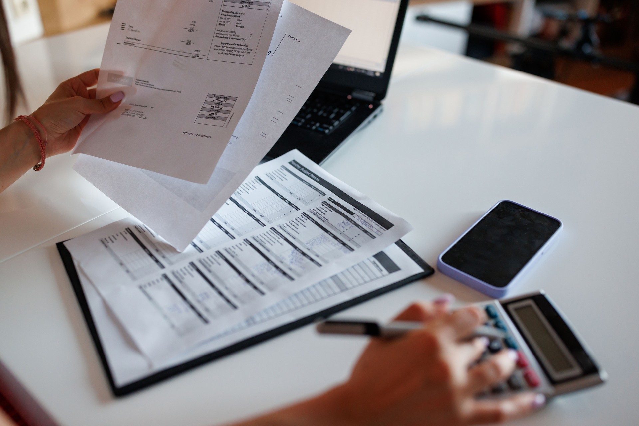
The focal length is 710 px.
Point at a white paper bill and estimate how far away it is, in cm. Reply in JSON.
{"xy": [234, 255], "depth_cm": 57.9}
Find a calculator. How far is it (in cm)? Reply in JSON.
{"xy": [539, 348], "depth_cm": 49.5}
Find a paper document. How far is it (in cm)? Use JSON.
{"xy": [257, 324], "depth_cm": 52.6}
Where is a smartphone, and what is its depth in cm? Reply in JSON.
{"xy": [500, 247], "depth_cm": 59.3}
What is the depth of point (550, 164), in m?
0.74
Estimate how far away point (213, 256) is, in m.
0.58
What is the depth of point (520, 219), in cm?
62.6
